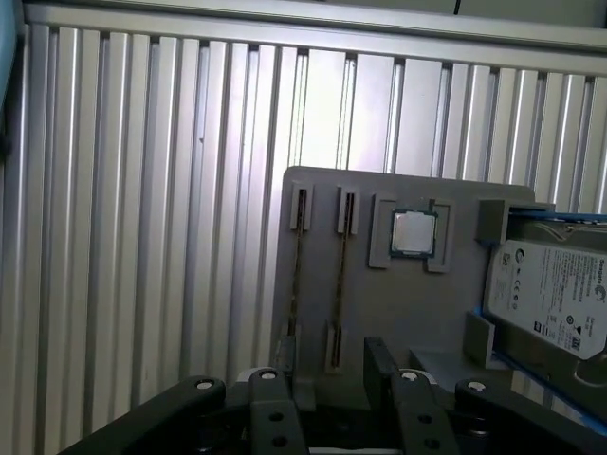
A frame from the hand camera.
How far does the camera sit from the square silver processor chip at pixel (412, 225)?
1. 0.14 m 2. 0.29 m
2
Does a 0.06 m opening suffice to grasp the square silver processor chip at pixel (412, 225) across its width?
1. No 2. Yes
2
